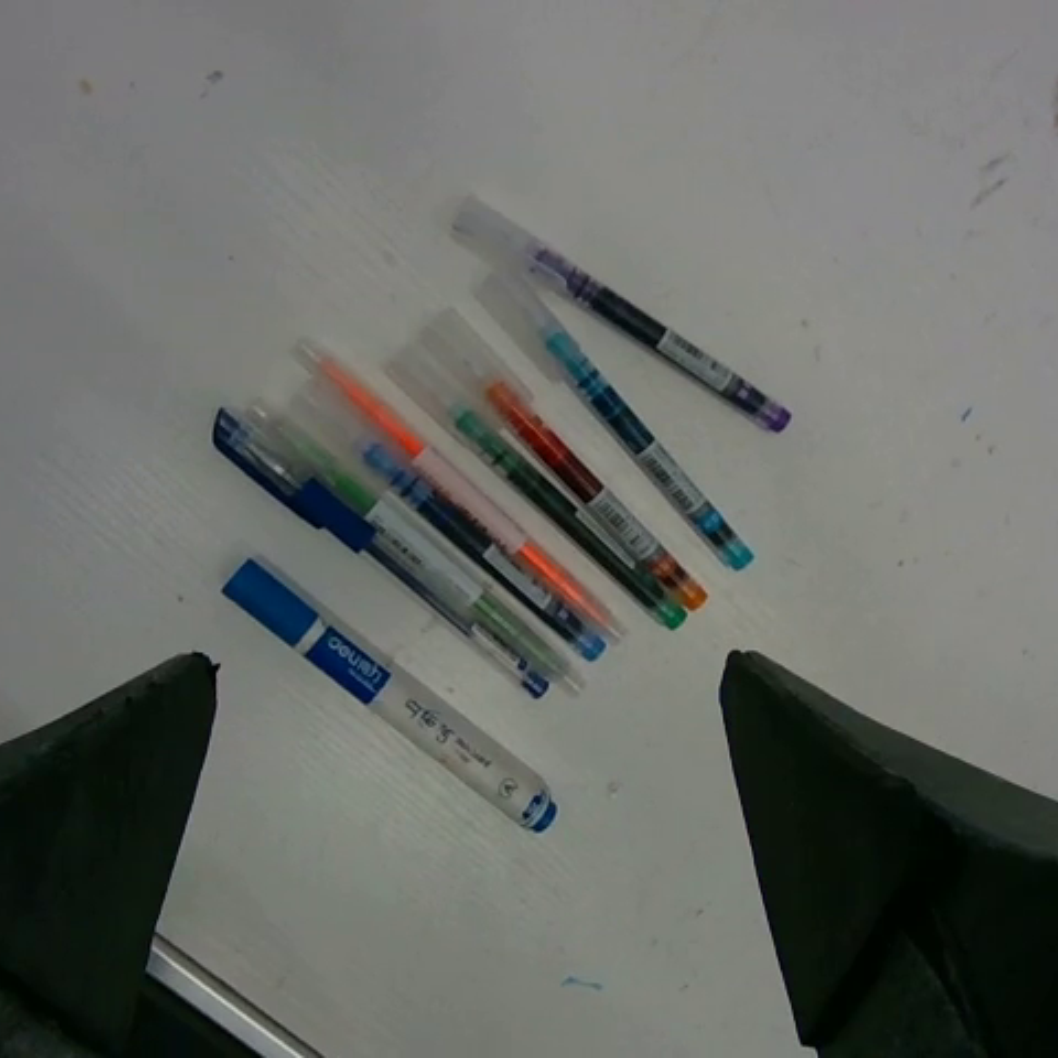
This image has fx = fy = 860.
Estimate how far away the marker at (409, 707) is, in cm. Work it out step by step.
Actual size ≈ 14.6 cm
Opposite edges: (235, 570), (552, 820)
Size in pixels = √((552 - 235)² + (820 - 570)²) = 404 px
Depth = focal length × actual size / size in pixels = 860 × 14.6 / 404 = 31.1 cm
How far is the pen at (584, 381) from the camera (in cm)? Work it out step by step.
Actual size ≈ 14.1 cm
Opposite edges: (492, 276), (746, 566)
Size in pixels = √((746 - 492)² + (566 - 276)²) = 386 px
Depth = focal length × actual size / size in pixels = 860 × 14.1 / 386 = 31.4 cm
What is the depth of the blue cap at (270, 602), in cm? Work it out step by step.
Actual size ≈ 3.0 cm
Opposite edges: (236, 574), (305, 632)
Size in pixels = √((305 - 236)² + (632 - 574)²) = 90 px
Depth = focal length × actual size / size in pixels = 860 × 3.0 / 90 = 28.7 cm
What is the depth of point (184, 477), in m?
0.29
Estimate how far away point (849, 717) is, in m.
0.11
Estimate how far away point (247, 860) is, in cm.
30.6
